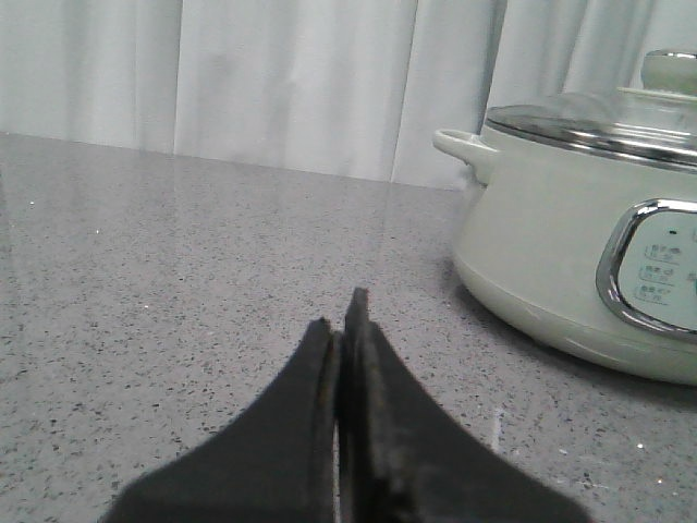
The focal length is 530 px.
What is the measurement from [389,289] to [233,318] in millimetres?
128

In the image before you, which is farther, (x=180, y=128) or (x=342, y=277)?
(x=180, y=128)

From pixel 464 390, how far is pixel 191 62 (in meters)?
0.60

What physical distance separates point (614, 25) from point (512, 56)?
141 mm

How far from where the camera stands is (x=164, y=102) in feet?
2.44

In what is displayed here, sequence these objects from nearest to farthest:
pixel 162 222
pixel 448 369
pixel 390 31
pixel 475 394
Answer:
pixel 475 394 < pixel 448 369 < pixel 162 222 < pixel 390 31

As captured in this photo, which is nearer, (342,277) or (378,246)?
(342,277)

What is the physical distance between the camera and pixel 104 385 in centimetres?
26.3

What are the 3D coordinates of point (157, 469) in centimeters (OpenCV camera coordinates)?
(-7.6, 9.2, 21.4)

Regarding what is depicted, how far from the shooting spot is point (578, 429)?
27.5cm

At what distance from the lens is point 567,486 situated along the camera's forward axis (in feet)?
0.78

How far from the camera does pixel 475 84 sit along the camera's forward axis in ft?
2.42

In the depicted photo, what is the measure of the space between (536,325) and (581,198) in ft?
0.27

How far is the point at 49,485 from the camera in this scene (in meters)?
0.20

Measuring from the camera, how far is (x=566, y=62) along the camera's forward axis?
28.69 inches

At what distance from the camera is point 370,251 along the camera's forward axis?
49.2 centimetres

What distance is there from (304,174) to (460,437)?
700 millimetres

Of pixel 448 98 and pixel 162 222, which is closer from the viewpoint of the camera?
pixel 162 222

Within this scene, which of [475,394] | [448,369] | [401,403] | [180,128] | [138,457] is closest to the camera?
[401,403]

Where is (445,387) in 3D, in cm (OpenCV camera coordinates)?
(5.3, 8.3, 29.7)

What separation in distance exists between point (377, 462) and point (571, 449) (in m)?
0.23

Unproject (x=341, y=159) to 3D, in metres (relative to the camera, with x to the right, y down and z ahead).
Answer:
(-0.012, -0.113, 0.776)

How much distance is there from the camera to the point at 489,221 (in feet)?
1.16
